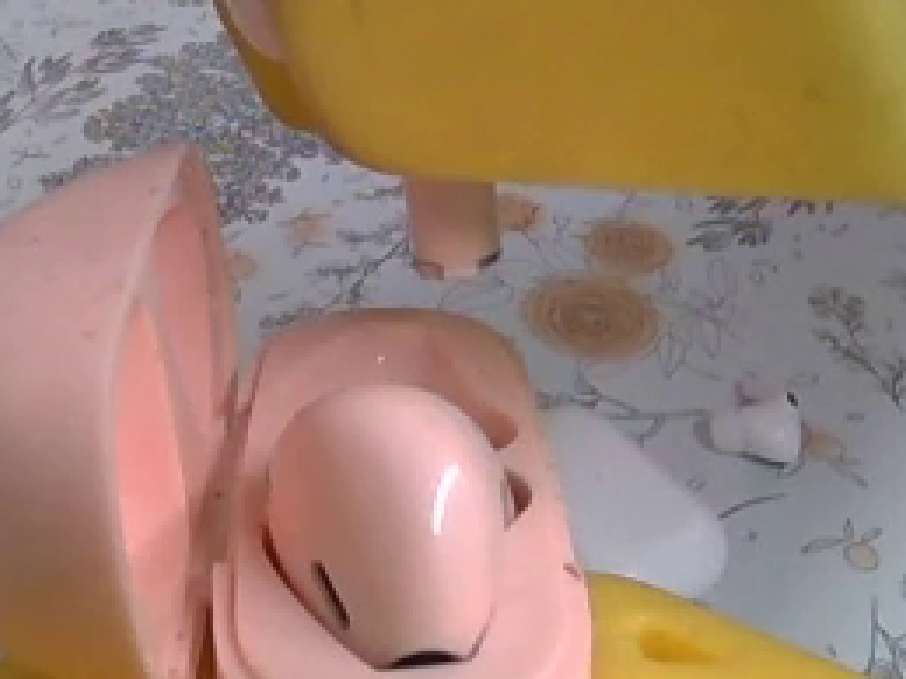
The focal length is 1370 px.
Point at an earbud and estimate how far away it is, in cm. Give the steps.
Position in the image: (386, 488)
Edge pixels: (390, 386), (390, 666)
Size in the image = 666 - 386 = 280 px
Actual size ≈ 1.4 cm
Depth = focal length · actual size / size in the image = 1370 · 1.4 / 280 = 6.8 cm
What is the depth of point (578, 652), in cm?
7.2
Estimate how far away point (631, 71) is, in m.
0.075
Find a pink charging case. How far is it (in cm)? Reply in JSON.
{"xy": [75, 425], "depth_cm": 6.9}
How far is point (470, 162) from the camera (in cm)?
8.2
